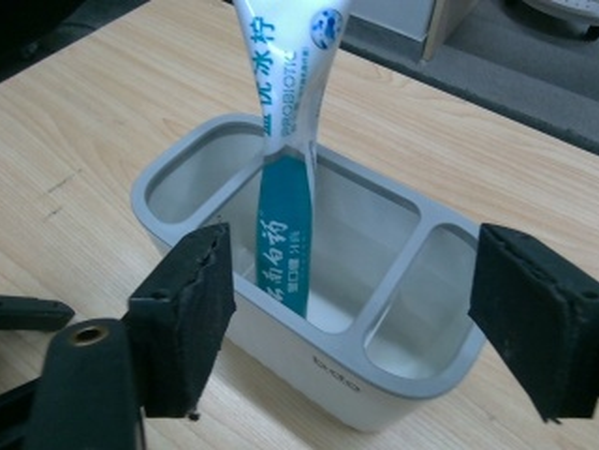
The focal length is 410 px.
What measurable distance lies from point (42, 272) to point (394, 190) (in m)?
0.242

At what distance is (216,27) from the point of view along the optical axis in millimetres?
446

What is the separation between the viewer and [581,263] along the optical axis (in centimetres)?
27.8

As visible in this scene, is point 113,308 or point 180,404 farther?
point 113,308

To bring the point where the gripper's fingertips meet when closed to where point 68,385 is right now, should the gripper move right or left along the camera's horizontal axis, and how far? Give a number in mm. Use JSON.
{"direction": "left", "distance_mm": 45}

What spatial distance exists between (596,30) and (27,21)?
1979 mm

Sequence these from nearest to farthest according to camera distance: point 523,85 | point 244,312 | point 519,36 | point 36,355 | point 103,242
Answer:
point 244,312
point 36,355
point 103,242
point 523,85
point 519,36

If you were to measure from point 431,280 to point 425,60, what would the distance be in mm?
1405

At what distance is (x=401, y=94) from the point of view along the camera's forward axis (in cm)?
38.1

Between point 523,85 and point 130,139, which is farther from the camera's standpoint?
point 523,85

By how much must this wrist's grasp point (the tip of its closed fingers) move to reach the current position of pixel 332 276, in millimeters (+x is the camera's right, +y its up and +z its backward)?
(6, -25, -134)

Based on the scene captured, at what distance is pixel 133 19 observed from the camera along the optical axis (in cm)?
45.4

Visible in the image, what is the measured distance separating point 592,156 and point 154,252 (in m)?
0.364

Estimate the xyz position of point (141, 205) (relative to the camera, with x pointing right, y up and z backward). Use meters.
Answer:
(-0.065, 0.008, -0.170)

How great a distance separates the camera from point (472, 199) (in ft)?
1.017

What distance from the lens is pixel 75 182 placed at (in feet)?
1.059

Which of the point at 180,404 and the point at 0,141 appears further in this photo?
the point at 0,141

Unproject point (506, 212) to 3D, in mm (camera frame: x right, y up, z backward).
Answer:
(159, 9, -303)

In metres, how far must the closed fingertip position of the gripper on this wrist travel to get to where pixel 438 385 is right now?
0.055

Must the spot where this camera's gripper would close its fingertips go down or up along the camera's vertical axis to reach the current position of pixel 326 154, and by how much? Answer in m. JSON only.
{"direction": "up", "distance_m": 0.039}

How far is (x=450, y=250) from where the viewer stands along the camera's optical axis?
0.168 m

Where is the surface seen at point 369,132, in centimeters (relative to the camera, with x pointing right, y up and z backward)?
(6.2, 8.1, -35.2)

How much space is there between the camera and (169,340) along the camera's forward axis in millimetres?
67

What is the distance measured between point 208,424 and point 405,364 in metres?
0.116

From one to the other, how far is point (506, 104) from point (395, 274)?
1348 mm

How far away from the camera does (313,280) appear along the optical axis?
25.9 cm

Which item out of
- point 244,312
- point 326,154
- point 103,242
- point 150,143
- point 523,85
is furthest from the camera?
point 523,85
